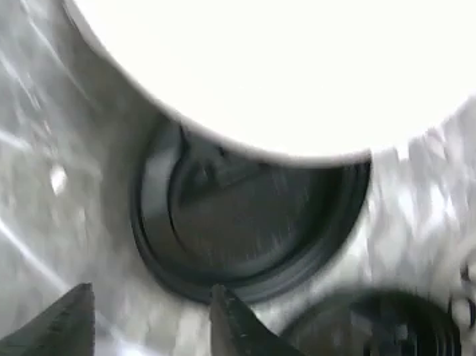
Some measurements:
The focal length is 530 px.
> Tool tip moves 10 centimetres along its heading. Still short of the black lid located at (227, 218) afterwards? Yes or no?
No.
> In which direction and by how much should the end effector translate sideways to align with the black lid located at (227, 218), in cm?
Seen from the wrist camera, the black lid located at (227, 218) is offset from the fingertips by 2.7 centimetres to the right.
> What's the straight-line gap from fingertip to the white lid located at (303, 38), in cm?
Straight-line range from the fingertips to the white lid located at (303, 38): 8.7 centimetres.
